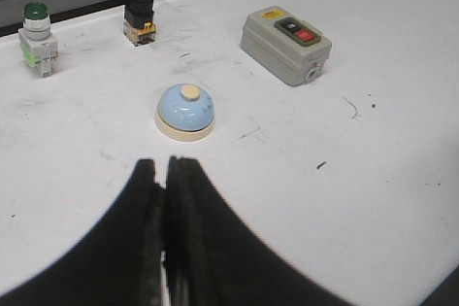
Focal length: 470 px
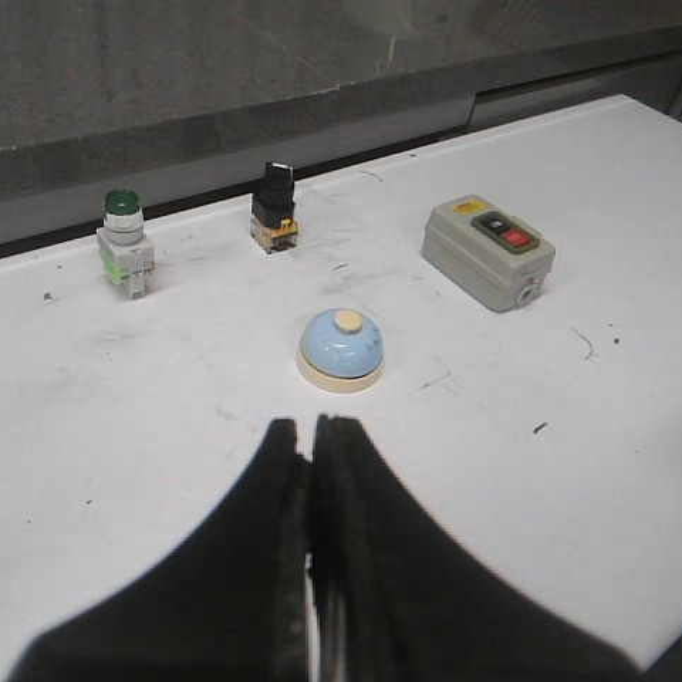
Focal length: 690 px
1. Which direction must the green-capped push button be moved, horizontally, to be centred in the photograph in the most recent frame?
Right.
